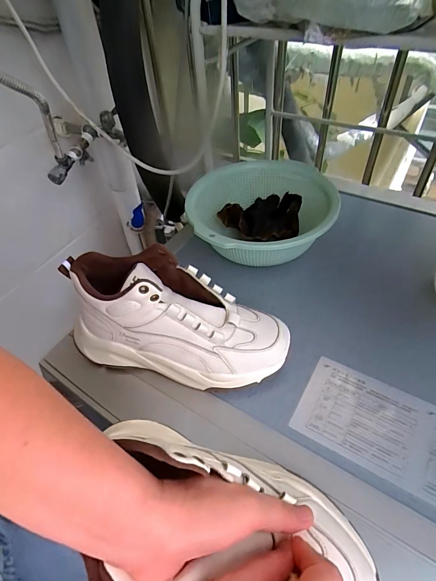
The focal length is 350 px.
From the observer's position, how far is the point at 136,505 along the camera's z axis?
21.2 centimetres

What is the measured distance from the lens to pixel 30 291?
926 mm

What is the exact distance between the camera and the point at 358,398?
1.261ft

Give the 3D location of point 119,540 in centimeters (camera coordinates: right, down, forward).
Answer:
(-6.0, 15.2, 21.1)

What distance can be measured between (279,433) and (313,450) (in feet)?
0.121

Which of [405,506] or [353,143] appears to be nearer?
[405,506]

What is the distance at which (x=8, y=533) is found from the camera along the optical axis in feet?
1.153

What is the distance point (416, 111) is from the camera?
168.9cm

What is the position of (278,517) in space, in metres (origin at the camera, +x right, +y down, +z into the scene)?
(0.042, 0.157, 0.240)

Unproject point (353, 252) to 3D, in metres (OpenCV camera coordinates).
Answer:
(0.211, -0.060, 0.541)

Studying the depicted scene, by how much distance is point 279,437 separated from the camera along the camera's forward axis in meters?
0.365

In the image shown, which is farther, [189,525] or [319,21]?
[319,21]

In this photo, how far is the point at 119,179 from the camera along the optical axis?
3.118 feet

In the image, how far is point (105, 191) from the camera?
3.265 feet

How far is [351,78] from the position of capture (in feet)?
3.478

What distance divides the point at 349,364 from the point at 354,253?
0.199 meters

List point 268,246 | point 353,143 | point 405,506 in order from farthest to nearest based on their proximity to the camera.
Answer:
point 353,143, point 268,246, point 405,506

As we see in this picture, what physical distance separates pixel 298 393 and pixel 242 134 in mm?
948

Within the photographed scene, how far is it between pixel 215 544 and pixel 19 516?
0.122 metres

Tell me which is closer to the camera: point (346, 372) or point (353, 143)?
point (346, 372)

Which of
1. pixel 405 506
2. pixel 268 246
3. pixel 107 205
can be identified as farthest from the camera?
pixel 107 205

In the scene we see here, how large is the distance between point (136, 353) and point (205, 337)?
8.8 centimetres

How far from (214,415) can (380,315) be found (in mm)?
260
